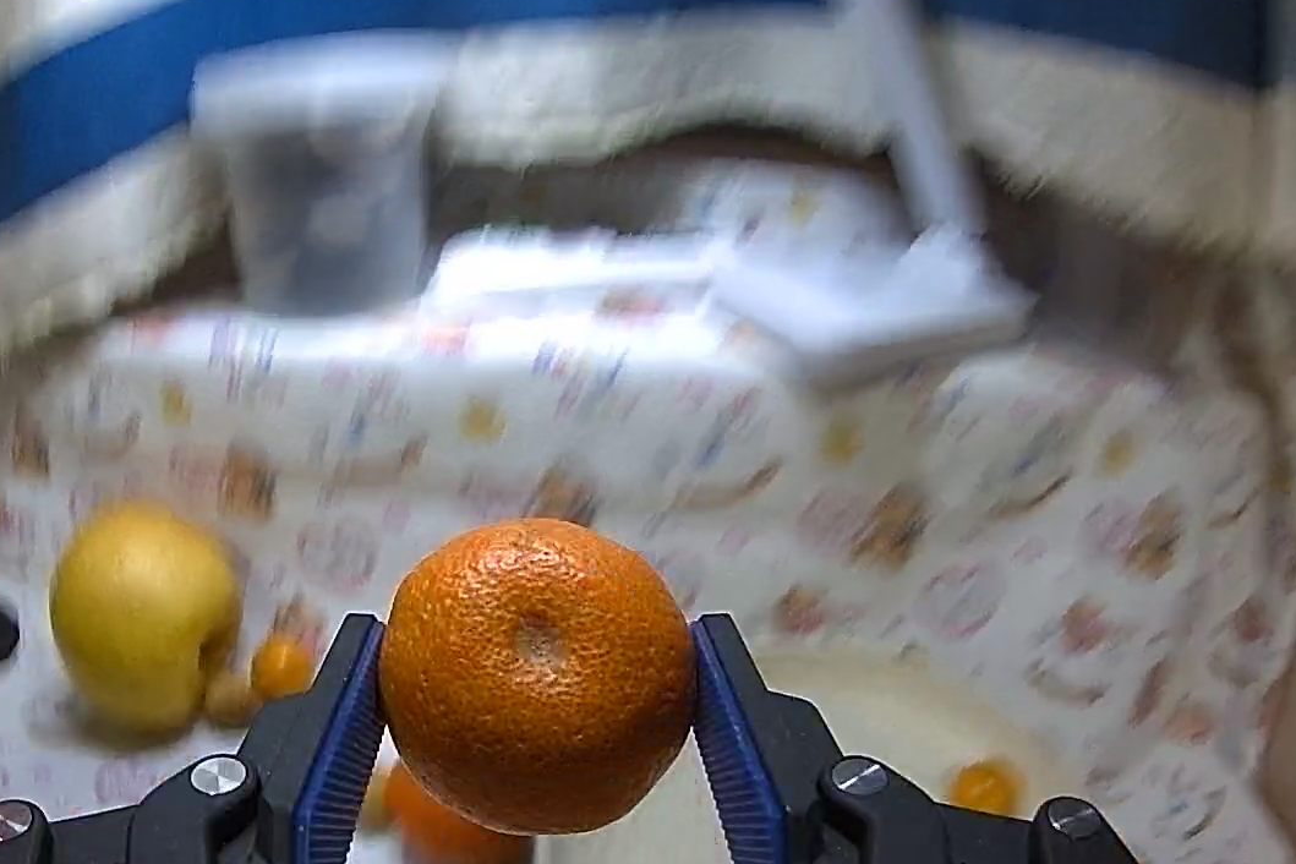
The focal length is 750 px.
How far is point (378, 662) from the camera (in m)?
0.109
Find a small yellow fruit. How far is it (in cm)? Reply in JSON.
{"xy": [141, 591], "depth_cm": 24.5}
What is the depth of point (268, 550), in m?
0.309
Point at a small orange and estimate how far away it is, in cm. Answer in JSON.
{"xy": [535, 651], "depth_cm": 9.9}
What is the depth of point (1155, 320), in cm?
23.9
